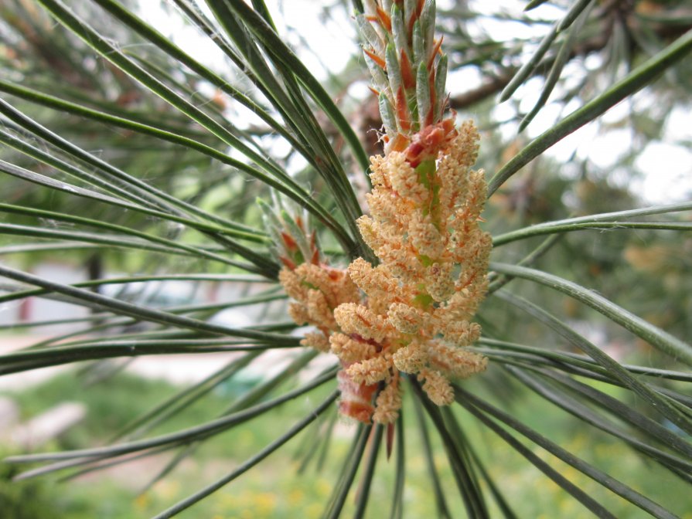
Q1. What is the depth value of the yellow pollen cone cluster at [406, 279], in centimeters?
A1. Roughly 8.3 cm from the viewpoint.

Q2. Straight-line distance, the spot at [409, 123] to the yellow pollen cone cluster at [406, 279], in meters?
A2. Just about 0.018 m.

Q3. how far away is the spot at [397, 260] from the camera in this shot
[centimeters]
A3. I'd estimate 8.1 cm.

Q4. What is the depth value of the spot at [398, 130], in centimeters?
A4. Its depth is about 8.1 cm.

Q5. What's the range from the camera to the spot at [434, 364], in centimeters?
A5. 9.0 cm from the camera.

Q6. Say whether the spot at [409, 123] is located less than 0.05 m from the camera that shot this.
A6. no

